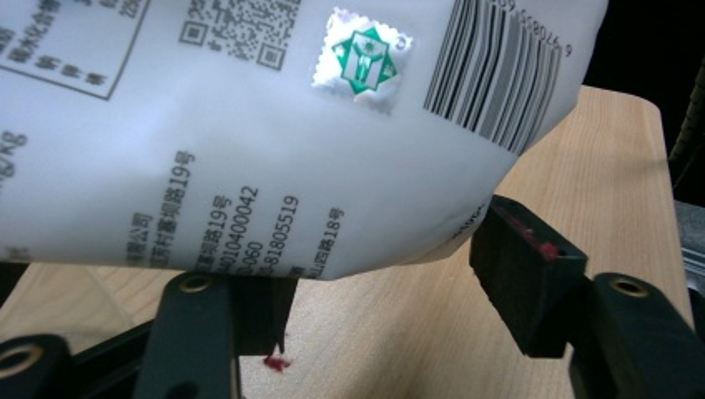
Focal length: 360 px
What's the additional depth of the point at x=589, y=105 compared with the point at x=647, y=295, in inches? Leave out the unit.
9.2
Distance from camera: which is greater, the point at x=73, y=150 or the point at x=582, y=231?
point at x=582, y=231
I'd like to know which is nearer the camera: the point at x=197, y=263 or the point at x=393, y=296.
point at x=197, y=263
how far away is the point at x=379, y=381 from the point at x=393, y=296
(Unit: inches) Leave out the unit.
1.5
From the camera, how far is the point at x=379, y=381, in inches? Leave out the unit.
5.1
